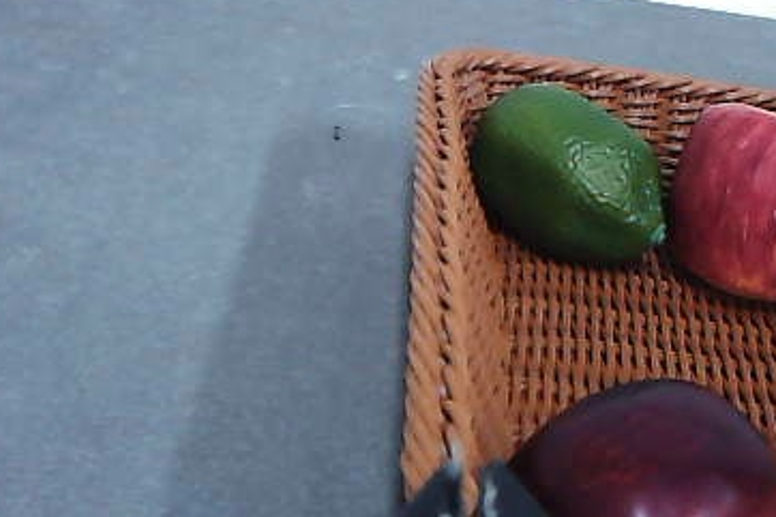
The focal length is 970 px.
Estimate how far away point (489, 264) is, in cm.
34.9
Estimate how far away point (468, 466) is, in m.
0.206
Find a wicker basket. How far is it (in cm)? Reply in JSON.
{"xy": [517, 331], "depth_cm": 33.5}
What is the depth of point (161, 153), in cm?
42.2
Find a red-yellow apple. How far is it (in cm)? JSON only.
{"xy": [774, 187], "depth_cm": 33.4}
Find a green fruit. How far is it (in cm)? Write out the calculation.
Location: (569, 176)
Opposite edges: (480, 119), (662, 240)
Apparent size = √((662 − 480)² + (240 − 119)²) = 219 px
Physical size ≈ 8.3 cm
Depth = focal length × physical size / apparent size = 970 × 8.3 / 219 = 36.8 cm
